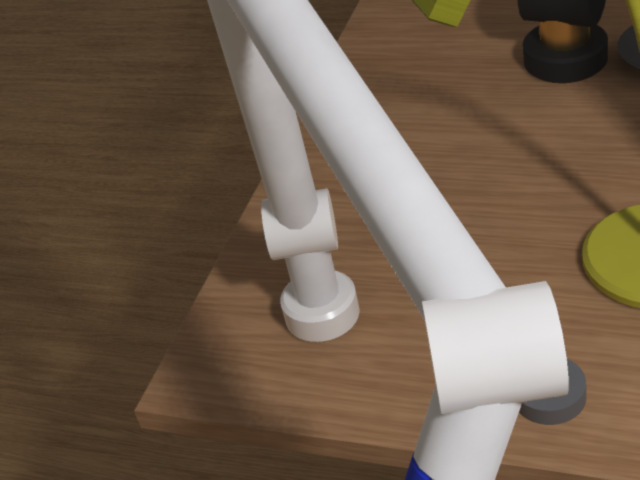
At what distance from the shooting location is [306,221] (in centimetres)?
97.2

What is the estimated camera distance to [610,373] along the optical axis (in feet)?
3.159

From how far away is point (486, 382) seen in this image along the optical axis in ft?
1.677

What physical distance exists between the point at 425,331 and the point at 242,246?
253 mm

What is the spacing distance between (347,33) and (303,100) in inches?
35.38

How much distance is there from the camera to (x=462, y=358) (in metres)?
0.509

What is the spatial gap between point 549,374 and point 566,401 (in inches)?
17.06

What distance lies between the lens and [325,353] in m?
1.044

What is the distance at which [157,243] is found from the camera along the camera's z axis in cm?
266.6

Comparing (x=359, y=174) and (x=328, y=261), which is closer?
(x=359, y=174)

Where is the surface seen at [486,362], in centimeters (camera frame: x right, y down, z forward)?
(7.9, 5.8, 50.8)

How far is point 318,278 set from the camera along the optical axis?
1021 mm

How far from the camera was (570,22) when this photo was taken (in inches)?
50.25

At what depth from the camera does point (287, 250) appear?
38.88 inches

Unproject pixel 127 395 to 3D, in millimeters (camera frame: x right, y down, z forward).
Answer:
(-410, 331, 2289)

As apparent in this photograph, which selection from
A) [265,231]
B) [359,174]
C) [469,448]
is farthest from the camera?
[265,231]

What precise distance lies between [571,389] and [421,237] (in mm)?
434

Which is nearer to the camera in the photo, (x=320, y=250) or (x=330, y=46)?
(x=330, y=46)

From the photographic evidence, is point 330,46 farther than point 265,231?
No

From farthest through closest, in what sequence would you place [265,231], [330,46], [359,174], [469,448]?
[265,231] → [330,46] → [359,174] → [469,448]

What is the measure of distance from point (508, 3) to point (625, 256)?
22.08 inches

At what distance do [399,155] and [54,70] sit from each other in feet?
9.923

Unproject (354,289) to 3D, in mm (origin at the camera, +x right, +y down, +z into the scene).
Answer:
(34, 49, 1059)
